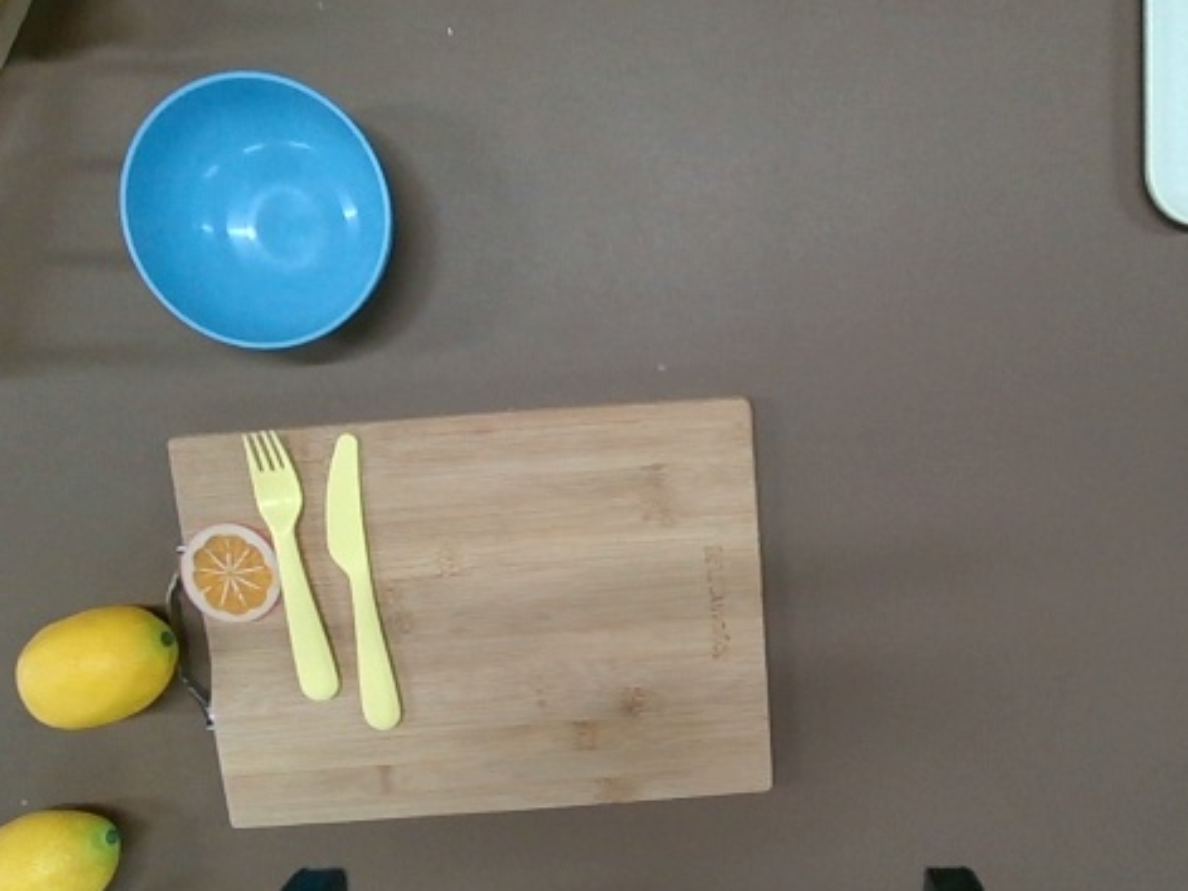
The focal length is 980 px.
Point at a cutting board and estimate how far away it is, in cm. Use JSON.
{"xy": [494, 615], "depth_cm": 56.7}
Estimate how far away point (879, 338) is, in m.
0.56
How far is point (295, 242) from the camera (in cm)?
53.2
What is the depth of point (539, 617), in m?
0.57
